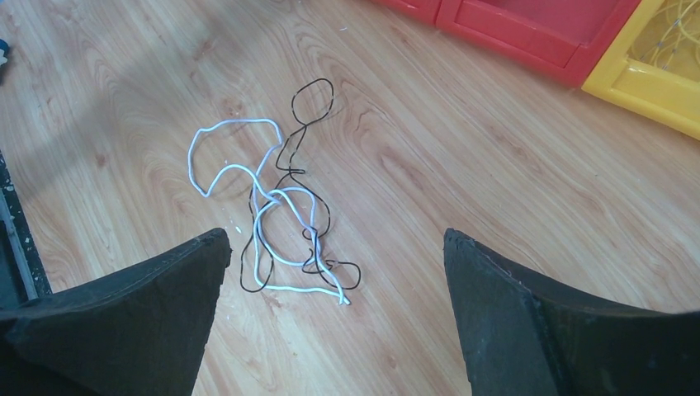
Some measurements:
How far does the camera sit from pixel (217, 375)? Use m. 0.306 m
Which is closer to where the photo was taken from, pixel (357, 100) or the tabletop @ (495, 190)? the tabletop @ (495, 190)
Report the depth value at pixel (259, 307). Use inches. 12.2 in
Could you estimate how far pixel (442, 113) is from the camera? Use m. 0.304 m
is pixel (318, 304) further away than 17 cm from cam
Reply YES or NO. YES
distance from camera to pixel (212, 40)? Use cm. 39.0 cm
